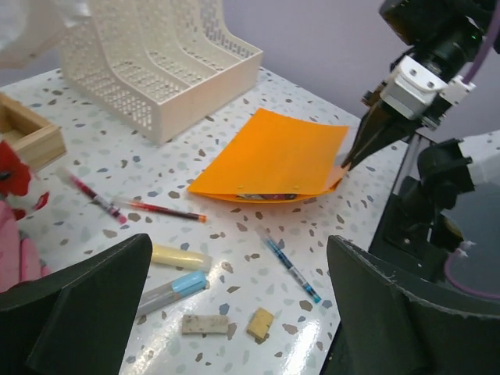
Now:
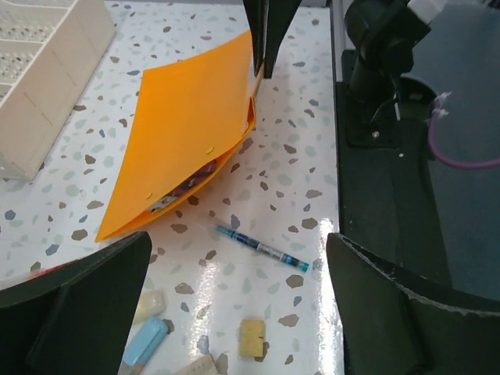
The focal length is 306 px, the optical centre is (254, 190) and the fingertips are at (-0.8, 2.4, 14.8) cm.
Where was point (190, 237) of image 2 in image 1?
[246, 237]
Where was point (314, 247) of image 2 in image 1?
[329, 291]
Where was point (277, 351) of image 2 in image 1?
[273, 344]
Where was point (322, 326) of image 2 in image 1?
[313, 346]
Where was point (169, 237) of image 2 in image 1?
[232, 229]
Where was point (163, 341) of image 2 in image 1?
[199, 291]
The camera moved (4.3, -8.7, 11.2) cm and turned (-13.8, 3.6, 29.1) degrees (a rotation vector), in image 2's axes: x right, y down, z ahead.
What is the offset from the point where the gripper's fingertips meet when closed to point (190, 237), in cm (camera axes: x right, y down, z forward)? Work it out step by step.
Same point in image 1: (246, 237)
Lens distortion: small
Corrected for the turn = (246, 237) rotated by (13.8, -3.6, -29.1) degrees = (233, 169)
Shift in y = 169 − 237 = -68 px
Pixels from centre = 169 − 190 = -21 px
Depth = (focal length × move down − pixels from centre × move ahead) ÷ shift = (306 × (-8.7) − (-21) × 11.2) ÷ (-68) = (-2662.2 − (-235.2)) ÷ (-68) = -2427 ÷ (-68) = 35.7 cm
Right of the camera ≈ -7.6 cm
Down from the camera ≈ 5.6 cm
From the fingertips = (right, down, depth) − fingertips = (-7.6, 5.6, 35.7) − (-0.8, 2.4, 14.8) = (-6.8, 3.2, 20.9) cm
Between the fingers? no
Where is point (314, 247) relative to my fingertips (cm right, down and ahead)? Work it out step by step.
Same point in image 1: (329, 291)
Lens distortion: small
Corrected for the turn = (329, 291) rotated by (13.8, -3.6, -29.1) degrees = (327, 175)
Shift in y = 175 − 247 = -72 px
Pixels from centre = 175 − 190 = -15 px
Depth = (focal length × move down − pixels from centre × move ahead) ÷ shift = (306 × (-8.7) − (-15) × 11.2) ÷ (-72) = (-2662.2 − (-168)) ÷ (-72) = -2494.2 ÷ (-72) = 34.6 cm
Right of the camera = (x − centre x) × depth ÷ focal length = (314 − 254) × 34.6 ÷ 306 = 6.8 cm
Down from the camera = (y − centre y) × depth ÷ focal length = (247 − 190) × 34.6 ÷ 306 = 6.4 cm
From the fingertips = (right, down, depth) − fingertips = (6.8, 6.4, 34.6) − (-0.8, 2.4, 14.8) = (7.6, 4.0, 19.8) cm
Between the fingers? no
